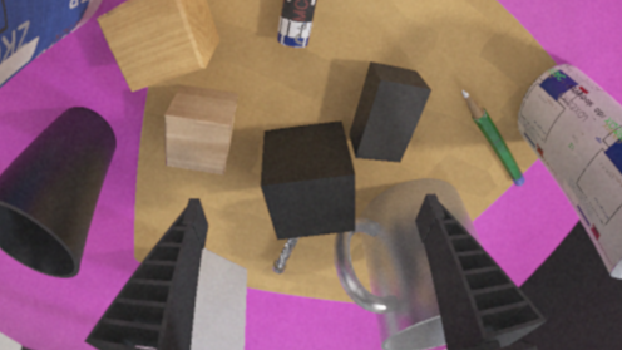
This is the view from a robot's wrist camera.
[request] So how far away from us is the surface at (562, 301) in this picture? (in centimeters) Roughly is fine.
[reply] The surface at (562, 301) is at a depth of 46 centimeters.
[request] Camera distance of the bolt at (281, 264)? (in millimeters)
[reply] Relative to the camera, the bolt at (281, 264) sits at a depth of 261 millimeters.
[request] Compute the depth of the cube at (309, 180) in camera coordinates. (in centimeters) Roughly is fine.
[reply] The z-distance from the camera to the cube at (309, 180) is 14 centimeters.
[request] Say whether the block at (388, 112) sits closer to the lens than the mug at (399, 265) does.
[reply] yes
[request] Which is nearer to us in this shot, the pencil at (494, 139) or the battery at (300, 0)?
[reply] Comparing how far the pencil at (494, 139) and the battery at (300, 0) are from the camera, the nearer is the battery.
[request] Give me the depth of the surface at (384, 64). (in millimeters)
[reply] The z-distance from the camera to the surface at (384, 64) is 152 millimeters.
